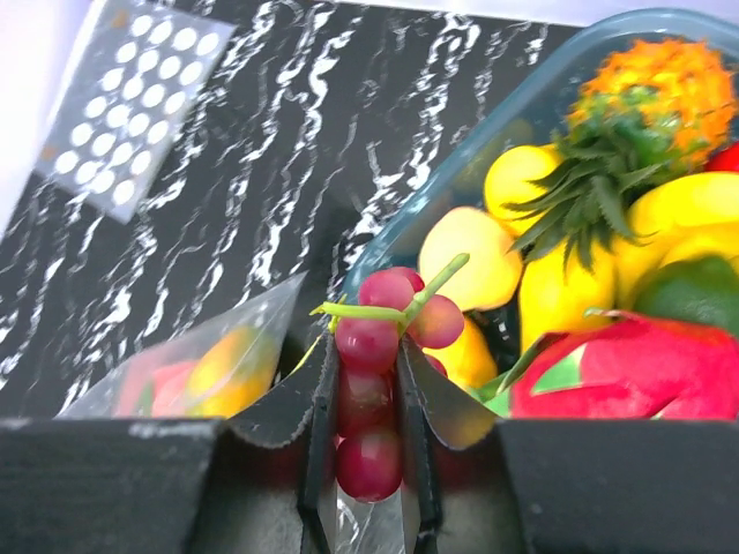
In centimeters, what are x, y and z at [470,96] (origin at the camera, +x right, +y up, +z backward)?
(9.4, 18.1, -44.0)

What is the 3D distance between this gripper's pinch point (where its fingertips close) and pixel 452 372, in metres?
0.202

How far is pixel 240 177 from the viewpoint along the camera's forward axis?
0.500 metres

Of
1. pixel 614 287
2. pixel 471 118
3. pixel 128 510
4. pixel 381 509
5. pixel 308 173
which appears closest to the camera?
pixel 128 510

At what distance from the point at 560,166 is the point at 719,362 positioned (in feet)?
0.508

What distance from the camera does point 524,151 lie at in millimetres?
344

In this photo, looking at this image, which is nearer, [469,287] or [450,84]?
[469,287]

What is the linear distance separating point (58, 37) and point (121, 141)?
0.210m

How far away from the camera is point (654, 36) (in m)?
0.329

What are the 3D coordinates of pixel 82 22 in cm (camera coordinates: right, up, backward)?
(-41.1, 36.6, -63.1)

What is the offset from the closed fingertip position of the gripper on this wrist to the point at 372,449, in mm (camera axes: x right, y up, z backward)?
(1, -22, 39)

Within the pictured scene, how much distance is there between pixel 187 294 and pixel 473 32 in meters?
0.405

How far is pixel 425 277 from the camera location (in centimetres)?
35.9

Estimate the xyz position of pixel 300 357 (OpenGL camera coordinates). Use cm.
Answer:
(-7.1, -7.3, -44.0)

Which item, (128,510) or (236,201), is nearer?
(128,510)

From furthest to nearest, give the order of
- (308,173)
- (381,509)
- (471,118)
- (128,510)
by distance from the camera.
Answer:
(308,173)
(471,118)
(381,509)
(128,510)

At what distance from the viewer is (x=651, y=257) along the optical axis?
0.307 meters

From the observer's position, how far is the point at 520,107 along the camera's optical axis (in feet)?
1.193

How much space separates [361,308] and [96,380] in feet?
1.657

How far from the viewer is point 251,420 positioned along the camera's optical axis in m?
0.076

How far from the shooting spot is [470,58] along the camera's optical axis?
44.8cm

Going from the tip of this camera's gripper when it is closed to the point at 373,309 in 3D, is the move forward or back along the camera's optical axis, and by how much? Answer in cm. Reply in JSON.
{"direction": "back", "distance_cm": 2.7}

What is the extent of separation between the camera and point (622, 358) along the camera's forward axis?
9.21 inches

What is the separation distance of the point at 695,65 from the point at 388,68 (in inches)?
10.99

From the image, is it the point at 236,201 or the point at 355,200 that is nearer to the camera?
the point at 355,200

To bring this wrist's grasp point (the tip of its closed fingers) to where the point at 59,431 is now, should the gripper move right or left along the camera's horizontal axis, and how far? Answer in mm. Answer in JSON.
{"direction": "left", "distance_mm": 22}

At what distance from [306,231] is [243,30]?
0.278 metres
